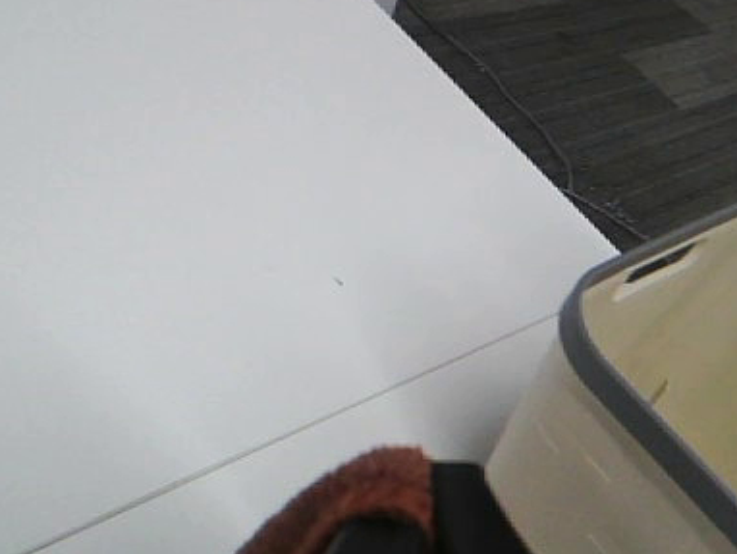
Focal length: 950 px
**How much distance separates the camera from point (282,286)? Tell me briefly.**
Maybe 27.5 inches.

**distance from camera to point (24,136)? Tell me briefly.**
28.6 inches or so.

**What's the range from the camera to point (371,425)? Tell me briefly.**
Close to 25.1 inches.

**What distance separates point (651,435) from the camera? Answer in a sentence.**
The depth is 16.7 inches.

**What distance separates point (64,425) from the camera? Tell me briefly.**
Maybe 22.6 inches.

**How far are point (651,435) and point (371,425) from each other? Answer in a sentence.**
That's roughly 9.8 inches.

